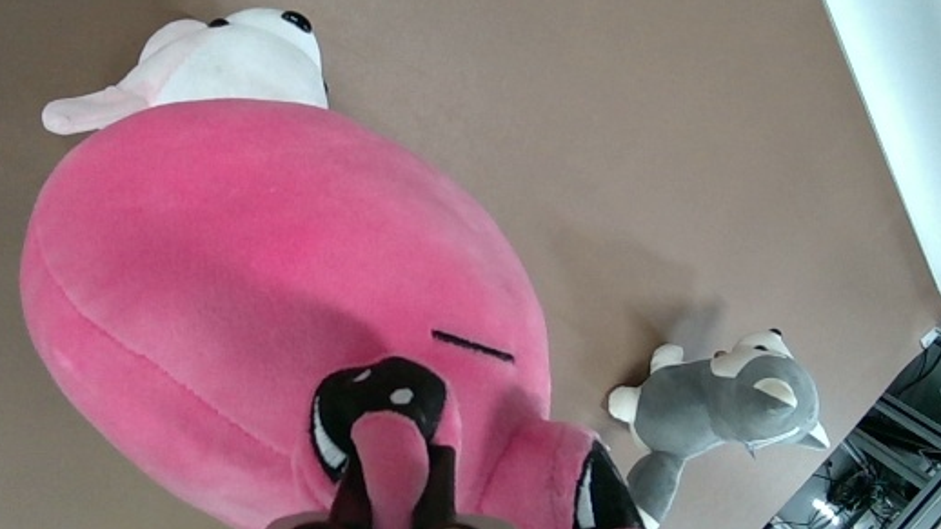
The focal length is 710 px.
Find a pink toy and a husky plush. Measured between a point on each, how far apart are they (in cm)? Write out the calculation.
Pink toy: pixel (267, 299), depth ≈ 19.5 cm
Husky plush: pixel (749, 395), depth ≈ 69.0 cm
Gap across the image ≈ 37.2 cm
Depth gap = 69.0 - 19.5 = 49.5 cm
Straight-line distance = sqrt(gap across the image^2 + depth gap^2) = sqrt(37.2^2 + 49.5^2) = 61.9 cm
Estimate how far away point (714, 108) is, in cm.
68.8
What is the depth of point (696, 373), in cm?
74.2
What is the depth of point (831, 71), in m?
0.74
